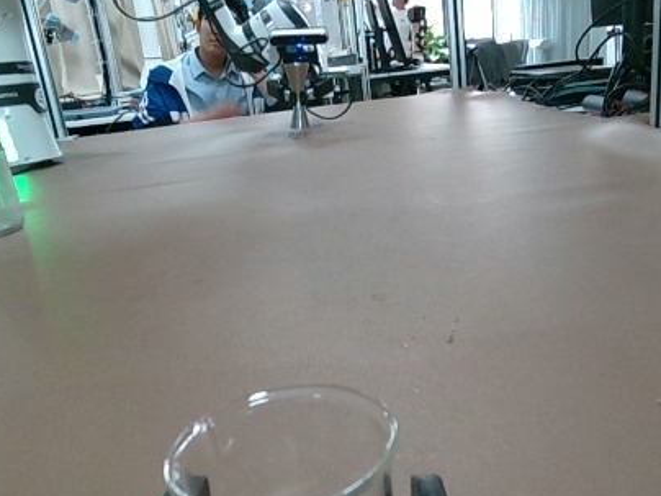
Q1. The surface at (125, 305) or the surface at (458, 428): which one is farther away from the camera?
a) the surface at (125, 305)
b) the surface at (458, 428)
A1. a

Q2. The surface at (486, 490) or the surface at (7, 457): which one is farther away from the camera?
a) the surface at (486, 490)
b) the surface at (7, 457)
A2. b

Q3. The surface at (468, 185) or the surface at (437, 269): which one is farther away from the camera?
a) the surface at (437, 269)
b) the surface at (468, 185)
A3. b

Q4. If I'm looking through this camera, how far away is the surface at (87, 442)?
a) 37 cm
b) 26 cm
A4. b

